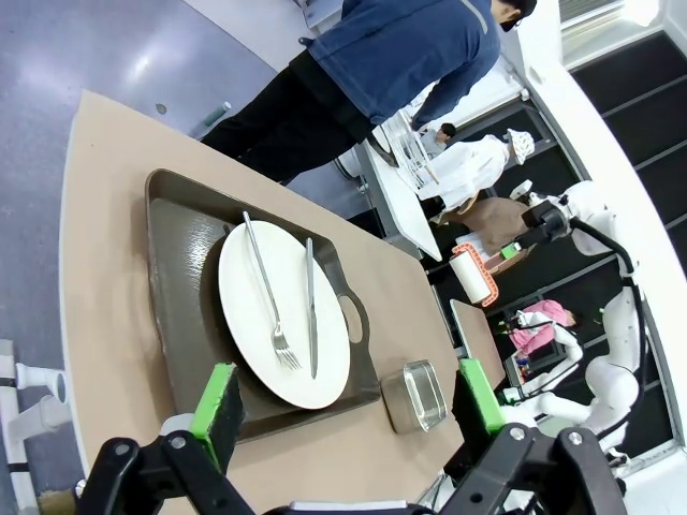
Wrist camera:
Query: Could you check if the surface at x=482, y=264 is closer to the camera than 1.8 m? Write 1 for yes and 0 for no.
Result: 1
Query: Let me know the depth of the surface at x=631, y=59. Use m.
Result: 3.28 m
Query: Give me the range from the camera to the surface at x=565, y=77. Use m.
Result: 3.74 m
